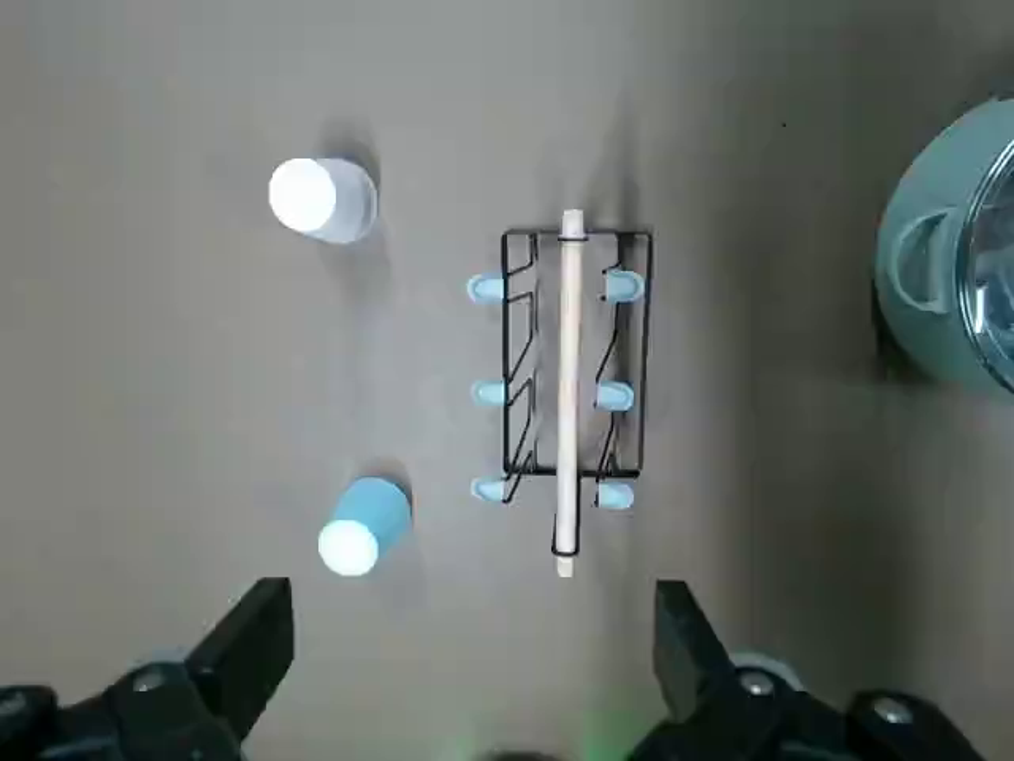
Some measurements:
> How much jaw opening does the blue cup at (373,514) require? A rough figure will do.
6 centimeters
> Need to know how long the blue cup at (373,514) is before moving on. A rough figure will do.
10 centimeters
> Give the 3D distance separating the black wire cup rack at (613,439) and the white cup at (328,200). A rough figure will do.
33 centimeters
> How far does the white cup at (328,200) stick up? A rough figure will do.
8 centimeters
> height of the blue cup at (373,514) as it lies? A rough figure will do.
9 centimeters
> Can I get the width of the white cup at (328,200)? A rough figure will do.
7 centimeters
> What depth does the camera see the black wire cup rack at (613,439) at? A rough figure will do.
59 centimeters
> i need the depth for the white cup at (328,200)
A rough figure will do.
49 centimeters
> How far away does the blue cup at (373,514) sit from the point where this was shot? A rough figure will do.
57 centimeters
